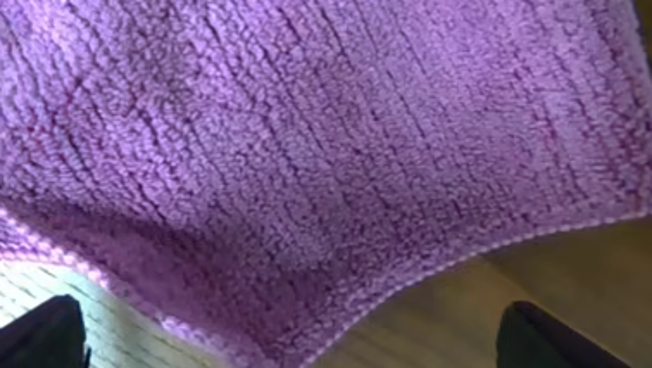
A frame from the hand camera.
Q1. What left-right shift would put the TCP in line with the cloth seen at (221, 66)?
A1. 14 mm to the left.

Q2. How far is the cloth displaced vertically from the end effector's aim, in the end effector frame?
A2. 37 mm up.

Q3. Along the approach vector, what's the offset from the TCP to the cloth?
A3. 39 mm.

